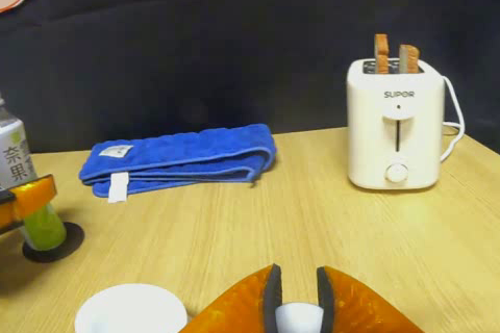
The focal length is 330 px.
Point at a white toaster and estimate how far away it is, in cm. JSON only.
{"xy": [396, 102], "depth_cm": 39.4}
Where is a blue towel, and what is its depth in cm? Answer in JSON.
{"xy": [224, 154], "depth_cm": 54.6}
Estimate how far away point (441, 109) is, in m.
0.402
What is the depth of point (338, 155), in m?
0.589
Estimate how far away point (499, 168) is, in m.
0.456
